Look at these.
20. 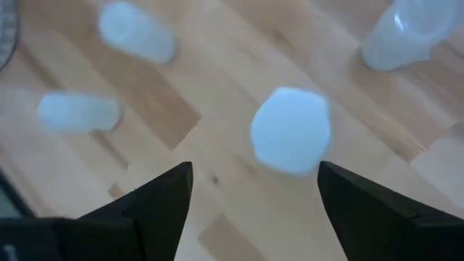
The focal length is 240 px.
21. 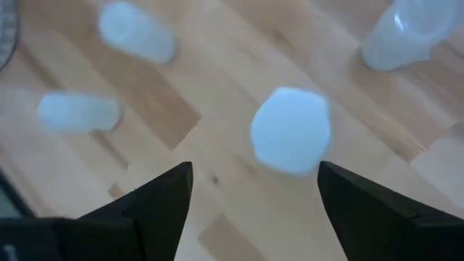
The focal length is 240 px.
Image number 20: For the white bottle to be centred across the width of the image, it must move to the right.
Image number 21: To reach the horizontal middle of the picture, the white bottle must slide right.
